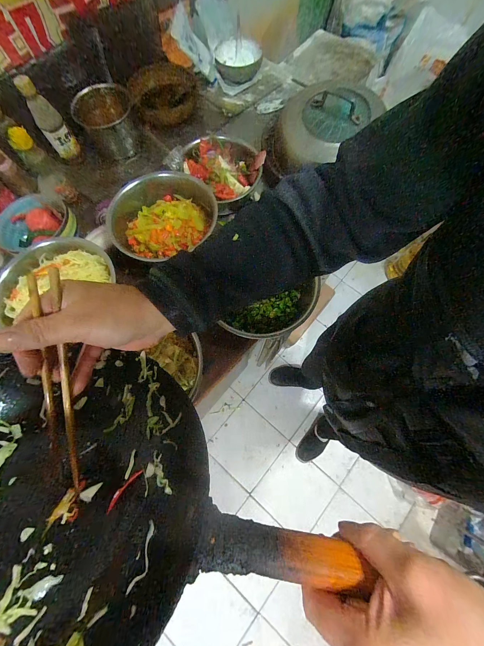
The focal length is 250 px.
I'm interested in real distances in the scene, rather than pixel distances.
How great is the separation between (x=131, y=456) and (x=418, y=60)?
243.6cm

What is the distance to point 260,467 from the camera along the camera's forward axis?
49.09 inches

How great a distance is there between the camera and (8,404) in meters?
0.30

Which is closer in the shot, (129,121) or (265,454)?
(129,121)

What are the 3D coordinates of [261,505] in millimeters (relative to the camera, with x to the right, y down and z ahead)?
(95, 861, 1174)

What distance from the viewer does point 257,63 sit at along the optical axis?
0.86 metres

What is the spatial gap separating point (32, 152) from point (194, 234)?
429 mm

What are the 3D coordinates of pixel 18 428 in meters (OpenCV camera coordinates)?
(-0.265, 0.126, 0.296)

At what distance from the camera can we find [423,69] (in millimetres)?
1400

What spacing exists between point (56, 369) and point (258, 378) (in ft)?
3.89

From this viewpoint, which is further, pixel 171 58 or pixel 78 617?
pixel 171 58

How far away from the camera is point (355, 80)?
1375 mm

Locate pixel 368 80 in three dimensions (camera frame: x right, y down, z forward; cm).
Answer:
(70.5, -134.6, 139.7)

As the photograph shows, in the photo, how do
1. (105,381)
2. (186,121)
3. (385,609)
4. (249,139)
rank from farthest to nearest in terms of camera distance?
1. (249,139)
2. (186,121)
3. (105,381)
4. (385,609)

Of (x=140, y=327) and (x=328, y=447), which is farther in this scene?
(x=328, y=447)

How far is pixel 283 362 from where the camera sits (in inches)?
53.61

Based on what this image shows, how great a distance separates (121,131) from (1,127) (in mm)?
273

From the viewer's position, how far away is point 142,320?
8.90 inches

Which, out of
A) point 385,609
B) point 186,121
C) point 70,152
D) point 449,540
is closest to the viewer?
point 385,609

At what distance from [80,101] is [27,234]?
16.00 inches

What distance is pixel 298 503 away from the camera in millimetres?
1195

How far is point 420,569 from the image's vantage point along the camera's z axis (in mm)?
159

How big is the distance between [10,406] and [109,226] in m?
0.38
